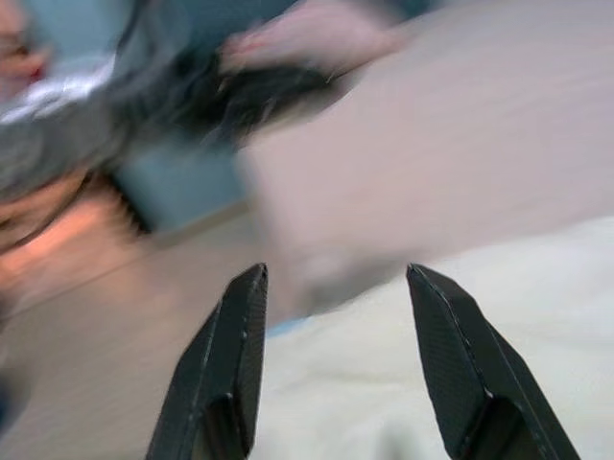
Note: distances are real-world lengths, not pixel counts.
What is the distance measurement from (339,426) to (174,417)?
6.76 inches

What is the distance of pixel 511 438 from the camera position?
67 mm

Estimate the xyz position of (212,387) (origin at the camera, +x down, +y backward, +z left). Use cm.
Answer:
(2.9, -6.9, 1.6)

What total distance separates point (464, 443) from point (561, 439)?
1.9cm

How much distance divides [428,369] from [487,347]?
0.075 feet

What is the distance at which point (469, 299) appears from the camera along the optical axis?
0.290 ft

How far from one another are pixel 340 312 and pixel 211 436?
0.226m

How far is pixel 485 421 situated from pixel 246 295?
5.4 centimetres

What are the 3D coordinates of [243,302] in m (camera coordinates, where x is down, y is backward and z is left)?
(0.017, -0.087, 0.014)

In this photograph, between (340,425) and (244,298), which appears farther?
(340,425)

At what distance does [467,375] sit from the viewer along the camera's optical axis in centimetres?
7.4

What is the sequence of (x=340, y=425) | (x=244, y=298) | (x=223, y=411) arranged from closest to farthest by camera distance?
(x=223, y=411), (x=244, y=298), (x=340, y=425)

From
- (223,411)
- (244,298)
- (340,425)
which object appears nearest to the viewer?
(223,411)

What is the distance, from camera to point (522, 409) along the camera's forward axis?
0.214 feet

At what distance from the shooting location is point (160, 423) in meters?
0.064

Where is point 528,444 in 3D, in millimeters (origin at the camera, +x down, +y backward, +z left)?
(36, -63, -37)

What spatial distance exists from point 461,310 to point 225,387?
52mm

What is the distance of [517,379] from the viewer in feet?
0.230

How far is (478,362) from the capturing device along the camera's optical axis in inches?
2.85

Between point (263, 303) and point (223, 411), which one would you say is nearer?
point (223, 411)

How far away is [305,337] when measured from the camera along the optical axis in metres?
0.278

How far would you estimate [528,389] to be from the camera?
69 millimetres
